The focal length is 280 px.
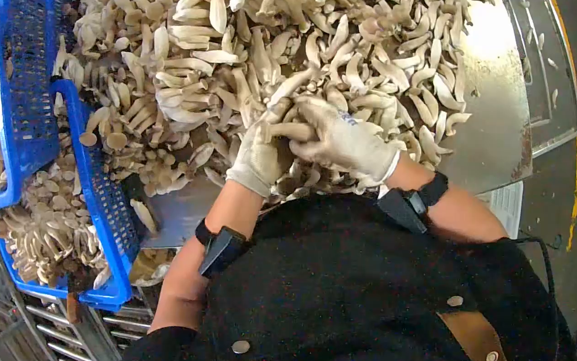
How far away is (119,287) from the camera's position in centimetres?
45.2

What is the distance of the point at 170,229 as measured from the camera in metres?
0.62

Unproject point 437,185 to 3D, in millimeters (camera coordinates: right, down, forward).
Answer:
(190, 10, 320)

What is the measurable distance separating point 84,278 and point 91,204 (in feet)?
1.10

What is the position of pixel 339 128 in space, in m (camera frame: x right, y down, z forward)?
(0.062, -0.062, 0.334)

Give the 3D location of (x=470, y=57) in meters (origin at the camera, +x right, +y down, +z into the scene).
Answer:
(0.404, -0.248, 0.471)

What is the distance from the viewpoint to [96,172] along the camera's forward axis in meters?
0.46

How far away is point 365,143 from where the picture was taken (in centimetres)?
33.6

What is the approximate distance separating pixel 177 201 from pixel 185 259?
0.32m

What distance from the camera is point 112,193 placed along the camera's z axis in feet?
1.72

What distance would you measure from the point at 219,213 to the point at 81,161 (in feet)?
0.94

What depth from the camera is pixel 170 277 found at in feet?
1.05

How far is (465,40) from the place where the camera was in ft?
1.52

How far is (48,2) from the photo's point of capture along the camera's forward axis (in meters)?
0.36

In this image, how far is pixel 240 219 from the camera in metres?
0.37
